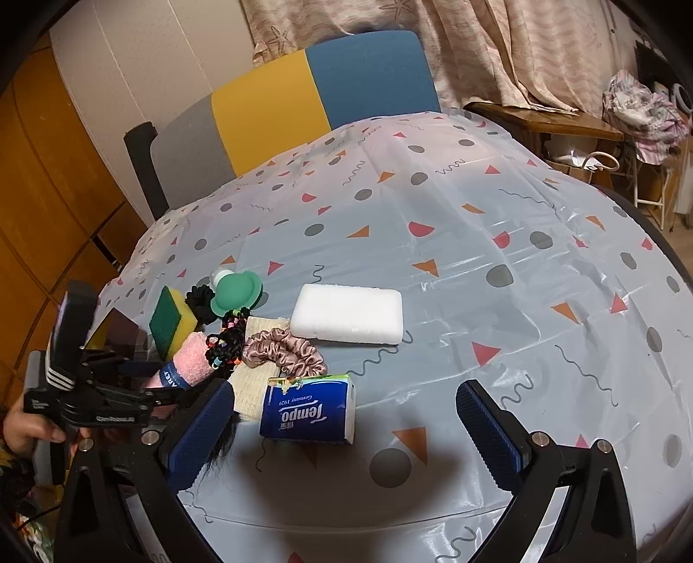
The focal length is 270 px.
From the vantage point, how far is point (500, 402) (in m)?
0.170

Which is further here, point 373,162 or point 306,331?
point 373,162

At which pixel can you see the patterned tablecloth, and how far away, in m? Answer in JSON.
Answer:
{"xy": [477, 243], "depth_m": 0.268}

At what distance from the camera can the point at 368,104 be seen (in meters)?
0.672

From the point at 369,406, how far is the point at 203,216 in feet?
1.991

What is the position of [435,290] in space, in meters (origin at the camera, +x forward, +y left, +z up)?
(0.254, -0.090, 0.011)

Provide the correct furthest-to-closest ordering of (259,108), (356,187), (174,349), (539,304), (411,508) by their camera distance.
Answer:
(259,108) → (356,187) → (174,349) → (539,304) → (411,508)

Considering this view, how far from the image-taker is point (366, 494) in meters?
0.156

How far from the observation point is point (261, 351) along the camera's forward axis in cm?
22.4

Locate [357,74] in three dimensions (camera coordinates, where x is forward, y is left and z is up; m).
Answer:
(0.609, -0.042, 0.718)

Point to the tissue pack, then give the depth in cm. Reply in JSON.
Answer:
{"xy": [308, 412], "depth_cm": 18.7}

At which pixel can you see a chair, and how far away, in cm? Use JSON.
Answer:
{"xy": [303, 108], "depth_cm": 68.9}

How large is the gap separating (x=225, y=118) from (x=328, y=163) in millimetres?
551

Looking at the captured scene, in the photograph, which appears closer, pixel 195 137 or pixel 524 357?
pixel 524 357

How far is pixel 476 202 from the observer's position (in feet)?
1.023

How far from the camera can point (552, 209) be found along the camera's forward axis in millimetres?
270

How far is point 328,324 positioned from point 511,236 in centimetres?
23.7

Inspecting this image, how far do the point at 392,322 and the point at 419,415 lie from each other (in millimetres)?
82

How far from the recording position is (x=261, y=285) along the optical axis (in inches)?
13.24

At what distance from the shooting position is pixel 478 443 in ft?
0.263
